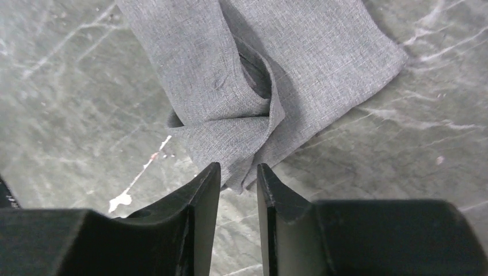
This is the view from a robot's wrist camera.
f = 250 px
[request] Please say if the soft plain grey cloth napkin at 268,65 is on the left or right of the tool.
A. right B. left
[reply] A
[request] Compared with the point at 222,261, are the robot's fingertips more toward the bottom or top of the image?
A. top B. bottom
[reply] A
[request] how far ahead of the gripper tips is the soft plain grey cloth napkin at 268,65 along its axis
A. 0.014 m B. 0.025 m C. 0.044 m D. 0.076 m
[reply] D
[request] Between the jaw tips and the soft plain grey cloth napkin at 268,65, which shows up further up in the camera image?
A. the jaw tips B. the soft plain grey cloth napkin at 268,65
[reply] B
